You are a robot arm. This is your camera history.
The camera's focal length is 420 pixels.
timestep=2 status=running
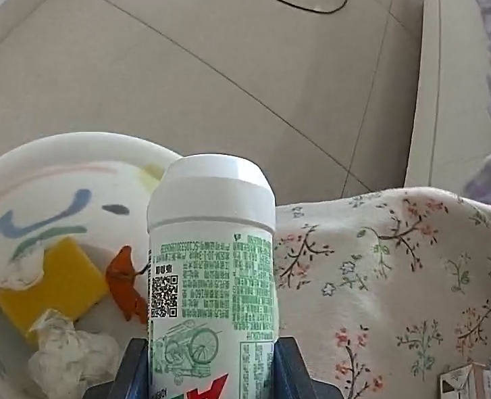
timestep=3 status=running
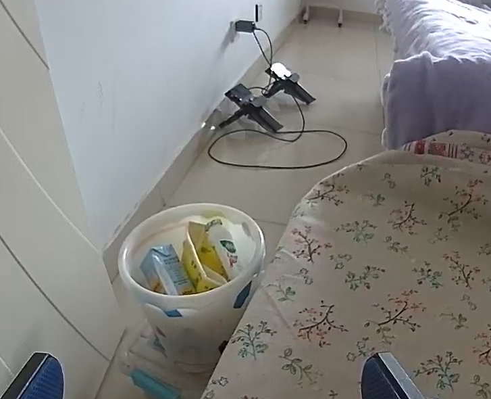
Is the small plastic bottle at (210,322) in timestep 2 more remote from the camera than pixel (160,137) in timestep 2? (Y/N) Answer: N.
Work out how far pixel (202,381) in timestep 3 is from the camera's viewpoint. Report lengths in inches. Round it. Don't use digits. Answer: Twenty-three inches.
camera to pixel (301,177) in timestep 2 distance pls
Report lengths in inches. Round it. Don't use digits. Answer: Twenty-eight inches.
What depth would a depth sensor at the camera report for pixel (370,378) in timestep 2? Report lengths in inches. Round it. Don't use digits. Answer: Ten inches.
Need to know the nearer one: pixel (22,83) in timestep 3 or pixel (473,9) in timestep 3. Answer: Pixel (22,83) in timestep 3.
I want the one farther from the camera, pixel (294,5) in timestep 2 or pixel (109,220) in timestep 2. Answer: Pixel (294,5) in timestep 2.
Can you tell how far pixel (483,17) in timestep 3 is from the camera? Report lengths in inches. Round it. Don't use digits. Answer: Fifty-one inches.
